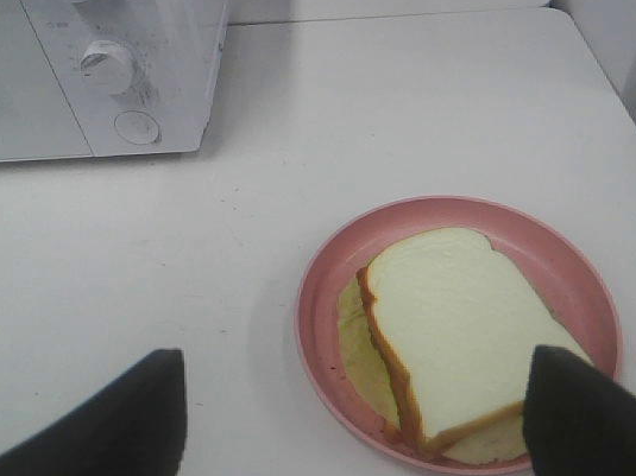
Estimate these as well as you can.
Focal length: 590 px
Give me the side offset to the round pink plate at (316, 298), measured from the fingertips. A rough figure will do. -> Maybe 22 mm left.
Ignoring left-right and up-down, how far ahead of the fingers along the gripper's pointing direction is the round pink plate at (316, 298)? A rough figure will do. -> Estimated 270 mm.
Which way and how far, horizontally and vertically, to line the fingers up with the microwave at (95, 57)? A rough figure will do. -> I'd say 181 mm left and 39 mm up.
left shift needed to align gripper with the sandwich at (451, 331)? Reply YES or NO. -> NO
Along the line the hand is pointing, how far ahead of the fingertips does the microwave at (95, 57) lie? A rough figure will do. -> 353 mm along the approach axis.
